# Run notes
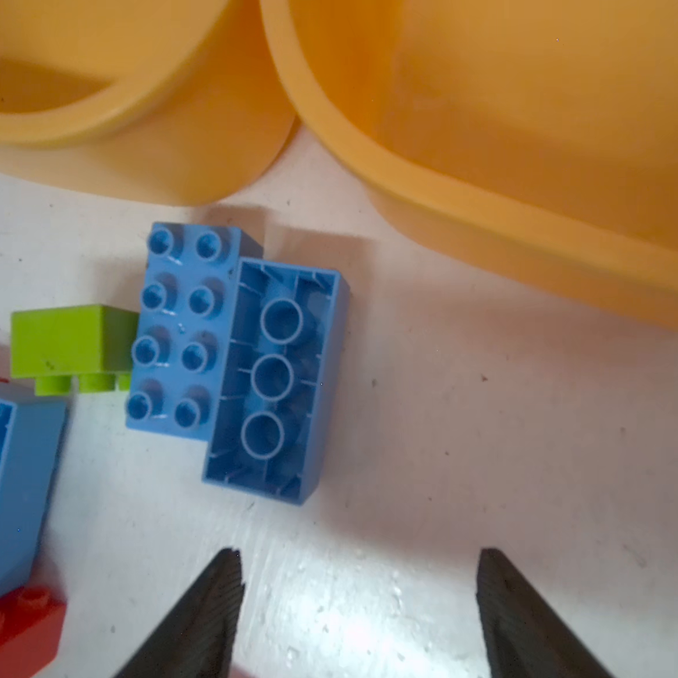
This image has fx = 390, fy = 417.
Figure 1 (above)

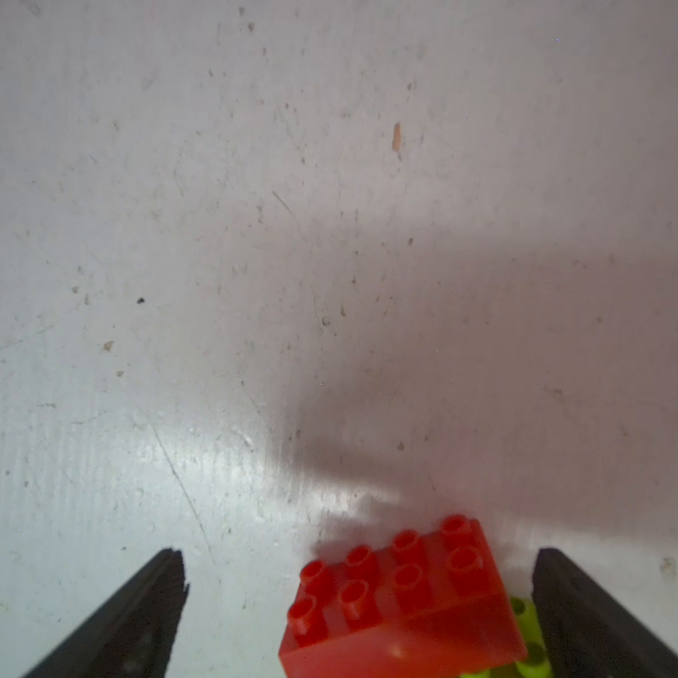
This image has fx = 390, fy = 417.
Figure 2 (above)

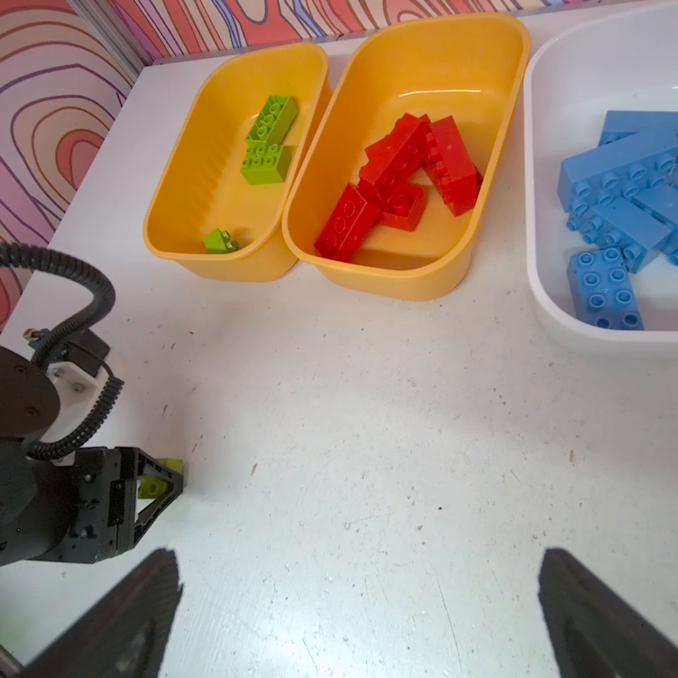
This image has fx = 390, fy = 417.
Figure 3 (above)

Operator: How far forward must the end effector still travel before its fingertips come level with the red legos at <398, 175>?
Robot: ~30.8 cm
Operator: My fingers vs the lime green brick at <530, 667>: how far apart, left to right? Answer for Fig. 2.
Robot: 4.8 cm to the right
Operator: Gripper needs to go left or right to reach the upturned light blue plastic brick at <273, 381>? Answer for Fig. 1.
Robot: left
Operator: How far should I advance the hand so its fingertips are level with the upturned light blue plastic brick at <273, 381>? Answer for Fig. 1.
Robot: ~4.2 cm
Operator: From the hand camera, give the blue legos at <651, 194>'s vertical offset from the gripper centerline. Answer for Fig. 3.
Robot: 5.5 cm up
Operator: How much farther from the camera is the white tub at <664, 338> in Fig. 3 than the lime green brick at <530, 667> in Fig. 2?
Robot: 10.7 cm
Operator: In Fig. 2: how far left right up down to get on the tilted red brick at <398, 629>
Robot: 1.3 cm to the right; 2.0 cm down
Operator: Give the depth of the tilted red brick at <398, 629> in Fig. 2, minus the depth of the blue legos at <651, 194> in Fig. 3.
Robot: -16.5 cm
